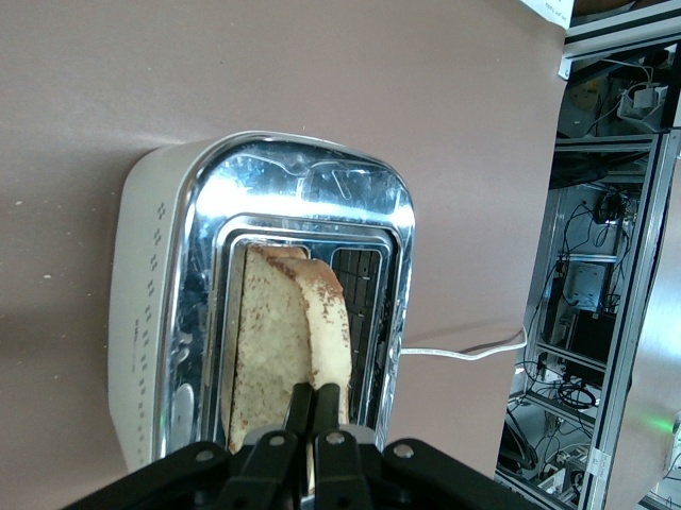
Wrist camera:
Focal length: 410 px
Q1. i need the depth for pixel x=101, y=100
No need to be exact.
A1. About 30 centimetres from the camera.

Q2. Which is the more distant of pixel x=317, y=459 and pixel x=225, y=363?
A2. Pixel x=225, y=363, it's more distant.

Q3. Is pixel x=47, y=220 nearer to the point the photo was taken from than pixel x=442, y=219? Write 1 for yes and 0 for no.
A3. 1

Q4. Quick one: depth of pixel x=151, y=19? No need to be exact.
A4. I'd estimate 31 centimetres.

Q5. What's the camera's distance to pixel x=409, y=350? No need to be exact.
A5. 55 centimetres from the camera.

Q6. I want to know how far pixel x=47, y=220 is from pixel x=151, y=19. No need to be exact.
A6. Close to 17 centimetres.

